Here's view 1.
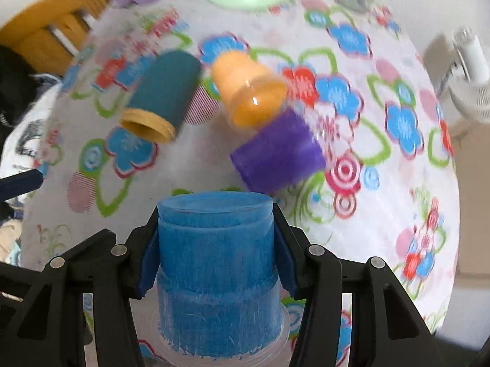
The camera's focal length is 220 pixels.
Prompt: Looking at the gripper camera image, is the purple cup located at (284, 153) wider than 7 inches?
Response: no

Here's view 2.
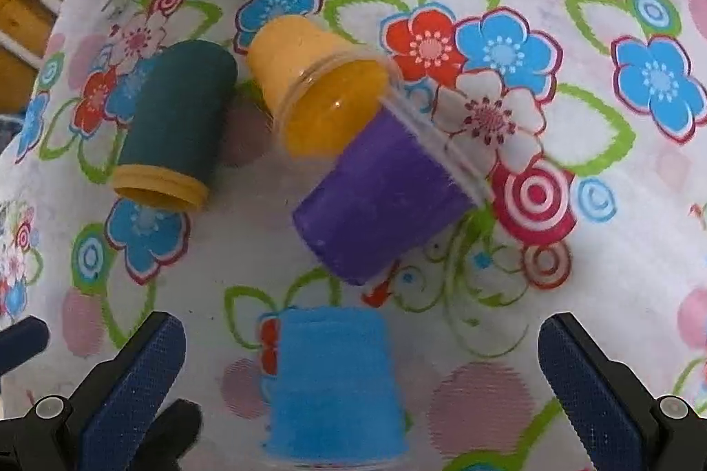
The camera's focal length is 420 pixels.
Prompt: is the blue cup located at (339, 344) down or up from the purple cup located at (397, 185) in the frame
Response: down

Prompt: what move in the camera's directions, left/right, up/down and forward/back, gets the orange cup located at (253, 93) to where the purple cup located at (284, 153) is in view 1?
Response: right: 0.9 inches, down: 2.1 inches, back: 0.6 inches

